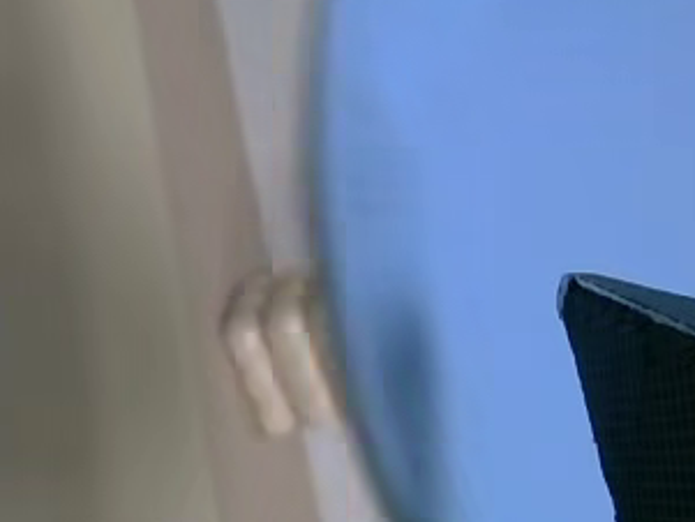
Q1. Range to the point at (469, 181)?
Options: 5.6 inches | 10.6 inches
A1. 5.6 inches

Q2. camera to the point at (656, 407) distance pls
Options: 6.3 inches | 3.5 inches | 2.0 inches | 11.3 inches
A2. 3.5 inches

Q3. Is the point at (631, 476) or is the point at (569, 174) the farther one from the camera?
Options: the point at (569, 174) | the point at (631, 476)
A3. the point at (569, 174)

Q4. does the point at (525, 135) sit further than 5 inches away from the lens
Options: Yes | No
A4. Yes

Q5. Is the point at (585, 329) or is the point at (550, 75) the farther one from the camera?
Options: the point at (550, 75) | the point at (585, 329)
A5. the point at (550, 75)

